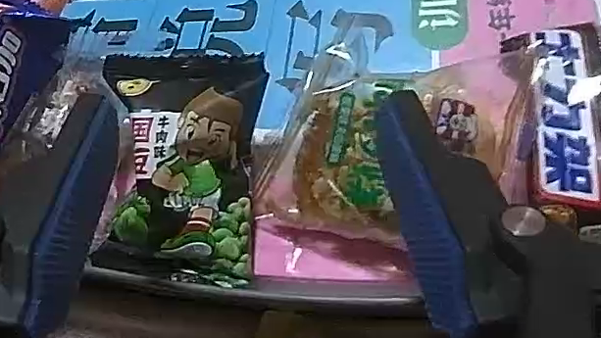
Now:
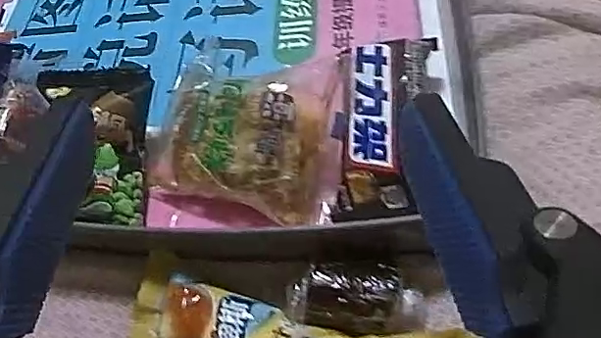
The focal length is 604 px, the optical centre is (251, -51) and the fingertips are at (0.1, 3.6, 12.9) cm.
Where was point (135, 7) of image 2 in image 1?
out of view
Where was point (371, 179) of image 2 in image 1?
[570, 217]
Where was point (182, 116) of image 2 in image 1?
[309, 123]
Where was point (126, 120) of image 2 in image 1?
[231, 129]
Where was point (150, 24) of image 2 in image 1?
out of view
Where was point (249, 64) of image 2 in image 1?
[383, 47]
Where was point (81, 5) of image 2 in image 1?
out of view
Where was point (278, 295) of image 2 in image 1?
out of view
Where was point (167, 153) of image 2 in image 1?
[283, 170]
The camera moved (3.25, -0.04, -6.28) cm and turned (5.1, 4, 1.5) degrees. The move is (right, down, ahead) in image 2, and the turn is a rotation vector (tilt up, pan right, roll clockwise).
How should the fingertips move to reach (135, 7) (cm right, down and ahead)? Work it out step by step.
In image 1: out of view, so can't triangulate
Depth ≈ 30.5 cm
Right of the camera ≈ -6.0 cm
Down from the camera ≈ 3.0 cm
Offset = (right, down, depth) - fingertips = (-6.0, 3.0, 30.5) - (0.1, 3.6, 12.9) = (-6.1, -0.6, 17.6) cm
Between the fingers? no
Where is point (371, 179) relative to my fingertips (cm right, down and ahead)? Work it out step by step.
In image 1: (570, 217)
Lens distortion: too large to triangulate
Depth ≈ 18.5 cm
Right of the camera ≈ 3.9 cm
Down from the camera ≈ 7.5 cm
Offset = (right, down, depth) - fingertips = (3.9, 7.5, 18.5) - (0.1, 3.6, 12.9) = (3.8, 3.9, 5.6) cm
Between the fingers? no
